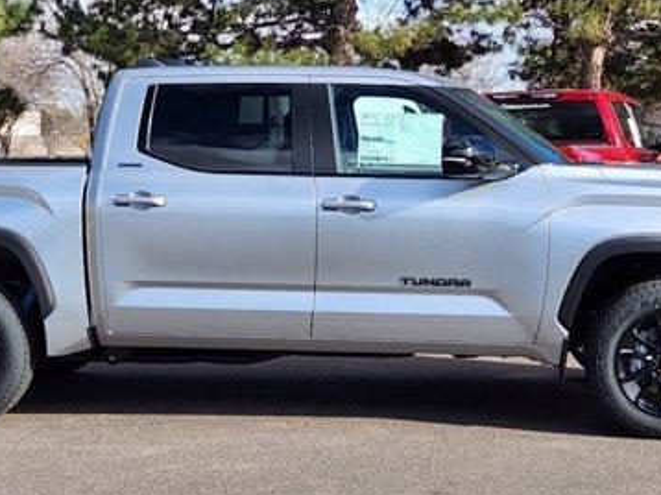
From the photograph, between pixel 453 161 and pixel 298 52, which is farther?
pixel 298 52

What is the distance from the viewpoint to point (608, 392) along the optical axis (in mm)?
6279

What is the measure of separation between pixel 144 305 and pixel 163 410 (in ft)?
3.29

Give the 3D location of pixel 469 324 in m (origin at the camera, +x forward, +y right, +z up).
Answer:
(6.26, 0.71, -0.39)

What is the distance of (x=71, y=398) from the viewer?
24.6ft

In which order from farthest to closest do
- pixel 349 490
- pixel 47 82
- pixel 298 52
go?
pixel 47 82, pixel 298 52, pixel 349 490

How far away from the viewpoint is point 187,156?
21.0ft

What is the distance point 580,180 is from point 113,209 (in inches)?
94.9

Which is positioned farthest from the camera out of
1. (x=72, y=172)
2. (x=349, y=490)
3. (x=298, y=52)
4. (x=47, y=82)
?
(x=47, y=82)

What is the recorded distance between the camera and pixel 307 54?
21257mm

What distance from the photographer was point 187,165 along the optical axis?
639 centimetres

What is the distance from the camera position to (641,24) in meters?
24.3

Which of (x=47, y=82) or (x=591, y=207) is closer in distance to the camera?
(x=591, y=207)

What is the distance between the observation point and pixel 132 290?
20.9ft

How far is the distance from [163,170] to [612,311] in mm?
2432

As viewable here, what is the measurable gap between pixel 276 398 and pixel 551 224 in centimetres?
221

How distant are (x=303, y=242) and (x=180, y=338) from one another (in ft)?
2.79

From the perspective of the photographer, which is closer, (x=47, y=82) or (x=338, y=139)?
(x=338, y=139)

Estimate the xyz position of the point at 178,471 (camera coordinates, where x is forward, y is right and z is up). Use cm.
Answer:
(577, -72, -106)

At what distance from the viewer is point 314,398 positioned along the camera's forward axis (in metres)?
7.48

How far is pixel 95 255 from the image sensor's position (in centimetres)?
634

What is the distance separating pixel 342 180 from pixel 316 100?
488mm

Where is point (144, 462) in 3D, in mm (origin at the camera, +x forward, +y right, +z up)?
(5939, -907, -1050)
